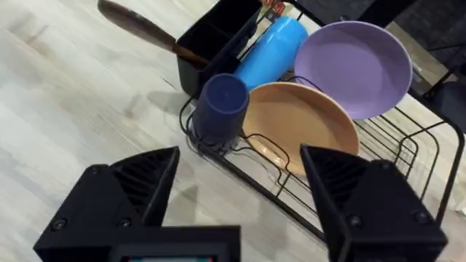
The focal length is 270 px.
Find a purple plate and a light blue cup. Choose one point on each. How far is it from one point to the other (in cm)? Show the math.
Purple plate: pixel (353, 60), depth ≈ 42.5 cm
Light blue cup: pixel (269, 59), depth ≈ 42.1 cm
Offset across the image ≈ 13.4 cm
Depth offset = 42.5 − 42.1 = 0.4 cm
Distance = √(offset across the image² + depth offset²) = √(13.4² + 0.4²) = 13.4 cm
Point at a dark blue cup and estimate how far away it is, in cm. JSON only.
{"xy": [223, 98], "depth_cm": 30.2}
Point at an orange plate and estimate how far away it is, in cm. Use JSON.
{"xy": [293, 115], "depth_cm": 38.0}
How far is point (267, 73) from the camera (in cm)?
42.2
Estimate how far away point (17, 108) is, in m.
0.395
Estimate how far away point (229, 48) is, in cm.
37.4
